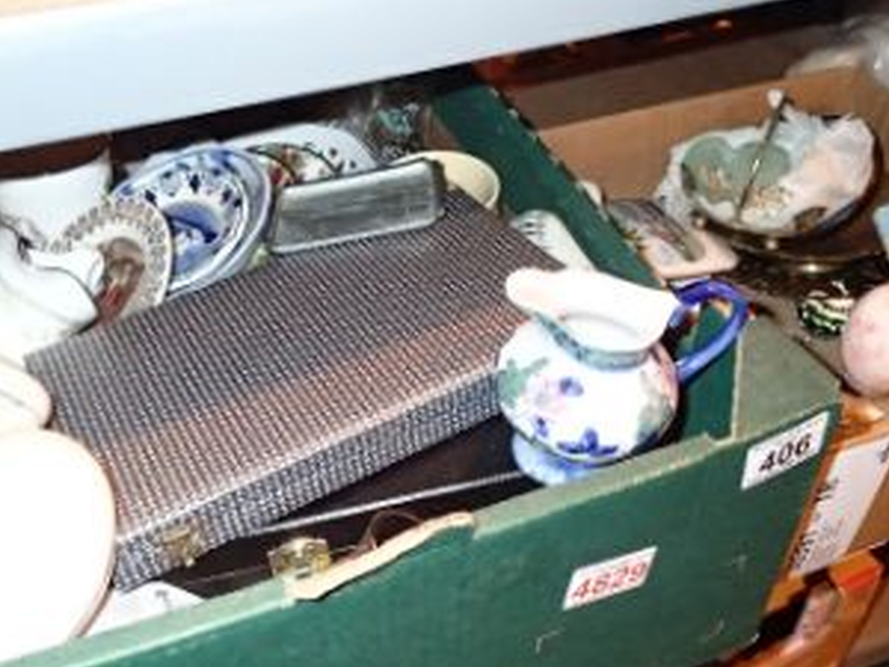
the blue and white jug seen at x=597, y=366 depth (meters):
0.641
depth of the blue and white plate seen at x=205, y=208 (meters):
0.769
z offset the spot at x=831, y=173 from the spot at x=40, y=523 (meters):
0.378
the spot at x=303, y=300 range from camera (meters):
0.718
